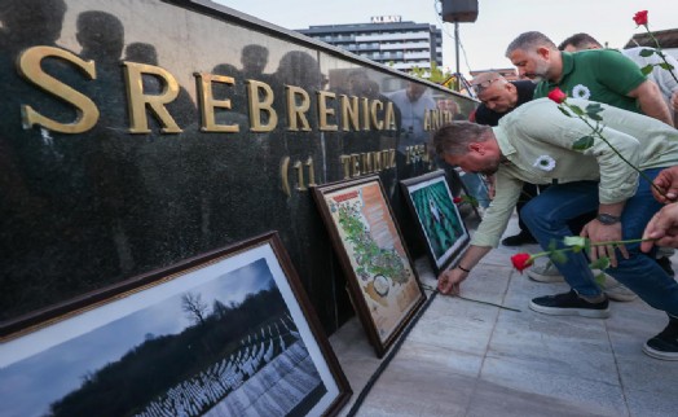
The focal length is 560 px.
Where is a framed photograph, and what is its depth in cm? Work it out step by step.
Position in the image: (371, 257)
Edge pixels: (346, 181), (397, 336)
Apparent size = sqrt((397 - 346)^2 + (336 - 181)^2) = 163 px
True size ≈ 57.2 cm
Distance = focal length * true size / apparent size = 560 * 57.2 / 163 = 196.5 cm
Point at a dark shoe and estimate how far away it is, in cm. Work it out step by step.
Position in the image: (569, 306)
Edge pixels: (529, 303), (608, 310)
Apparent size = sqrt((608 - 529)^2 + (310 - 303)^2) = 79 px
True size ≈ 29.2 cm
Distance = focal length * true size / apparent size = 560 * 29.2 / 79 = 207.0 cm
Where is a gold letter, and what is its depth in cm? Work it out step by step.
Position in the image: (57, 90)
Edge pixels: (31, 48), (82, 132)
Apparent size = sqrt((82 - 31)^2 + (132 - 48)^2) = 98 px
True size ≈ 20.1 cm
Distance = focal length * true size / apparent size = 560 * 20.1 / 98 = 114.9 cm
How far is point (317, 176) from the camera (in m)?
1.922
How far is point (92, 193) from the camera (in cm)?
122.2
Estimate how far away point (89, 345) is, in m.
1.145
